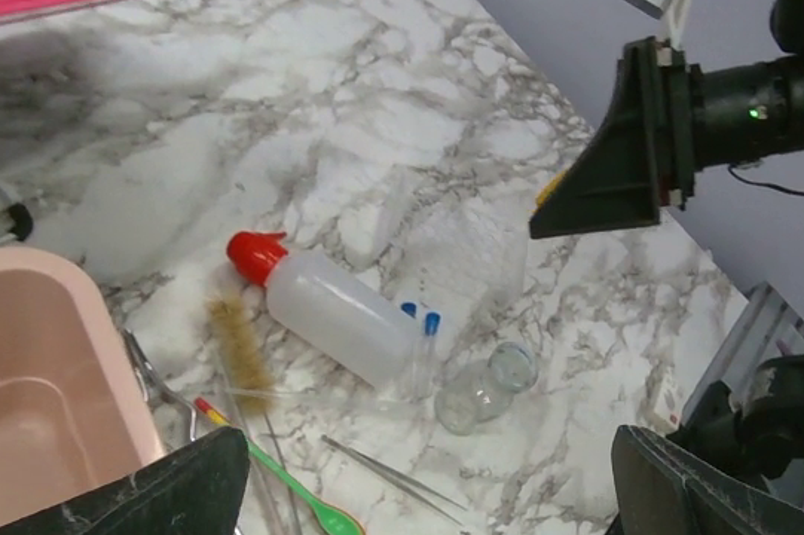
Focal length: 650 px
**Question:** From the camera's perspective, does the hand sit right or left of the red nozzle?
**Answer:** right

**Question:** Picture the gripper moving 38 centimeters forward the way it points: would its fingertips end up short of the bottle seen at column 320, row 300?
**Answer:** nope

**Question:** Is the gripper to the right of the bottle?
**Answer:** yep

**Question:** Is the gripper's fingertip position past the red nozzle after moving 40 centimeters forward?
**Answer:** yep

